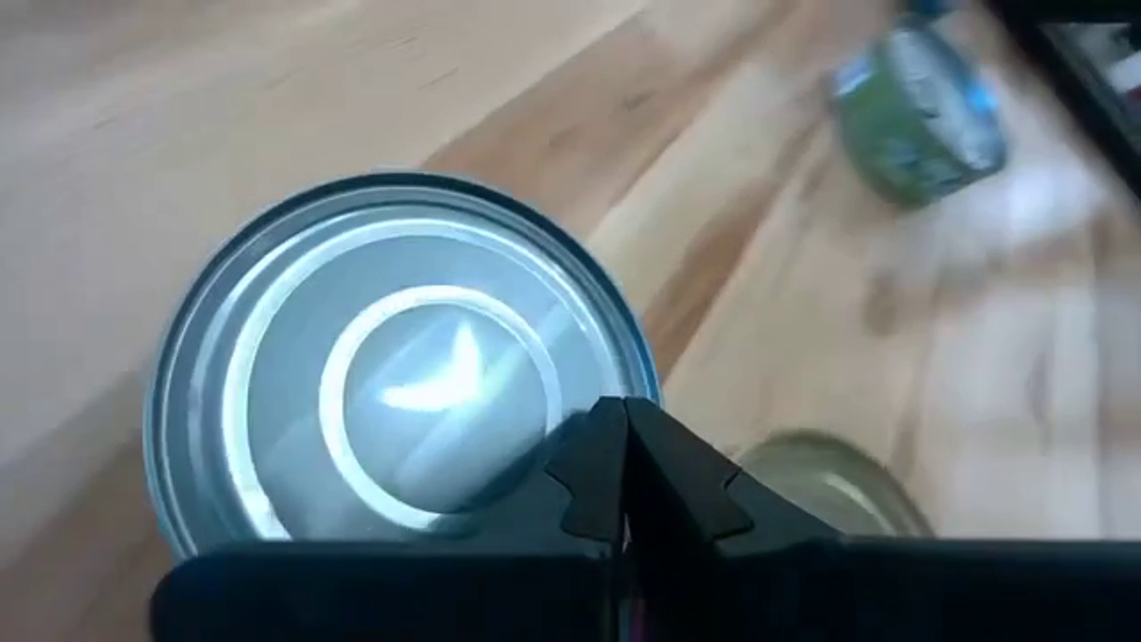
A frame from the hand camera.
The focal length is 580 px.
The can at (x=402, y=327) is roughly 83 mm across.
